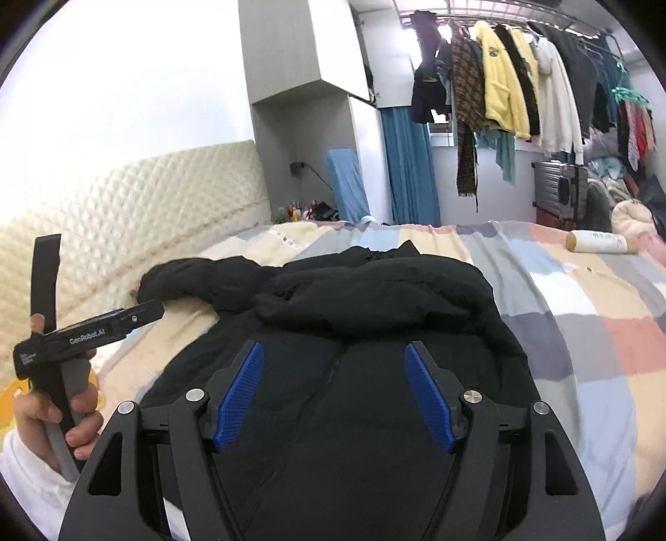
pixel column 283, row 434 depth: 23.0cm
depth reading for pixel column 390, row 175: 207.6cm
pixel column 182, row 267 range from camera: 57.6cm
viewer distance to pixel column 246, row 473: 18.0cm
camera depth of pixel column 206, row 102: 96.5cm
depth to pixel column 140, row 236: 71.6cm
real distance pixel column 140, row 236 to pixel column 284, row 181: 97.9cm
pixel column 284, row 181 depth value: 149.3cm
